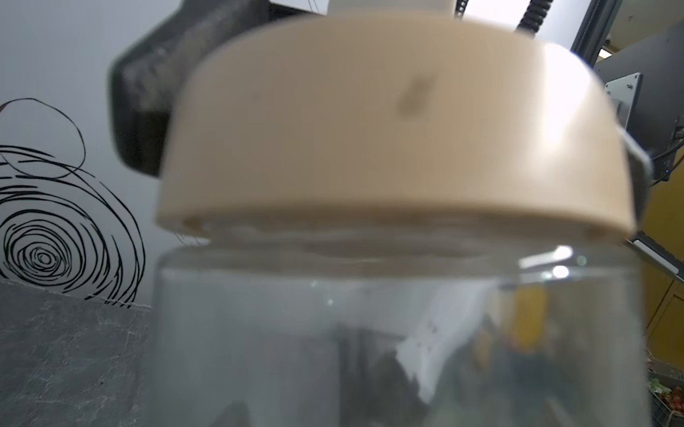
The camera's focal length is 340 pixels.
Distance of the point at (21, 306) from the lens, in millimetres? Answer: Around 581 mm.
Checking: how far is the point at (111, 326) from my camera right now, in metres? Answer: Close to 0.58 m.
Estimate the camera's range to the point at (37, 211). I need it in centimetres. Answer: Its depth is about 64 cm.
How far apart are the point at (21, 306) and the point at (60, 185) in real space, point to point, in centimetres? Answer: That's roughly 18 cm.
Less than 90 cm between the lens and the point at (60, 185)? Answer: Yes
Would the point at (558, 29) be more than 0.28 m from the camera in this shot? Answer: Yes
